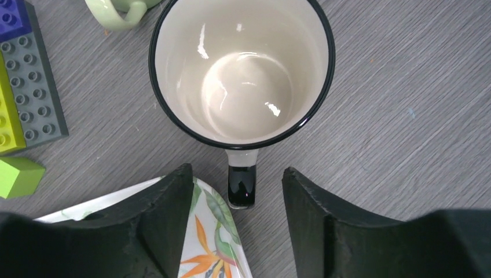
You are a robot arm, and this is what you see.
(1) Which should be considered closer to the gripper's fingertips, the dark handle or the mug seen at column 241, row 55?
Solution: the dark handle
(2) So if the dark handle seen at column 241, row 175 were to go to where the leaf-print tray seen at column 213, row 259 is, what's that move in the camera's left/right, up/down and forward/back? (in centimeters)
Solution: 2.2 cm left, then 7.8 cm down, then 7.5 cm forward
